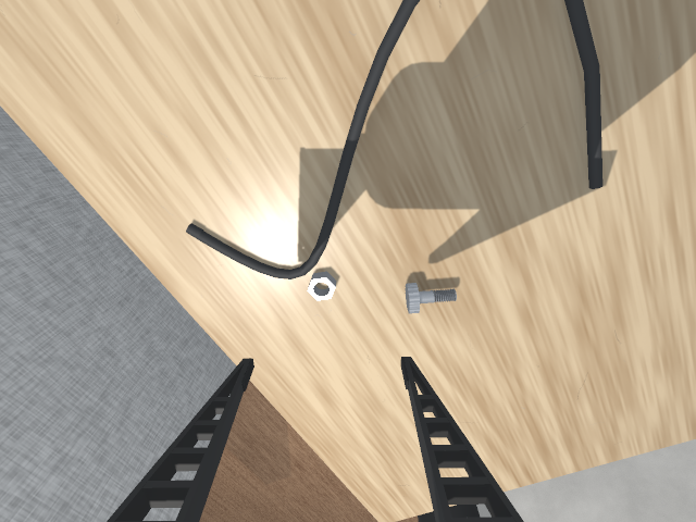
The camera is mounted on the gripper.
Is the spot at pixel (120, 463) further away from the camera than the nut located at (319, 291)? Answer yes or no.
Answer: Yes.
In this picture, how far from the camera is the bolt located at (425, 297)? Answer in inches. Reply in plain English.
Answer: The depth at the bolt located at (425, 297) is 8 in.
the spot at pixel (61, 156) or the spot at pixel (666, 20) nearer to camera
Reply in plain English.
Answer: Out of the spot at pixel (61, 156) and the spot at pixel (666, 20), closest to the camera is the spot at pixel (666, 20).
